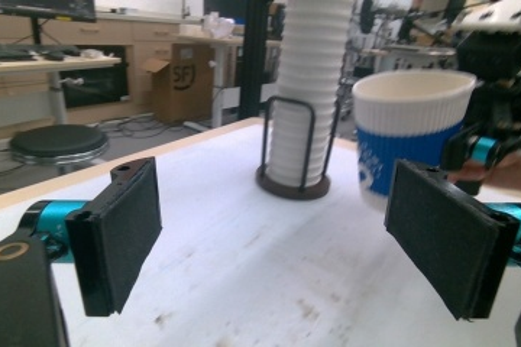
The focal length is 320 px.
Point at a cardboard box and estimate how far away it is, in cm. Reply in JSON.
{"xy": [181, 80], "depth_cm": 265.1}
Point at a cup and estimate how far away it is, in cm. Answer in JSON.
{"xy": [410, 101], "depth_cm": 19.1}
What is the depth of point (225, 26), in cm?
237.8
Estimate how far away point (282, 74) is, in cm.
39.0
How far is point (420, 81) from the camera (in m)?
0.245
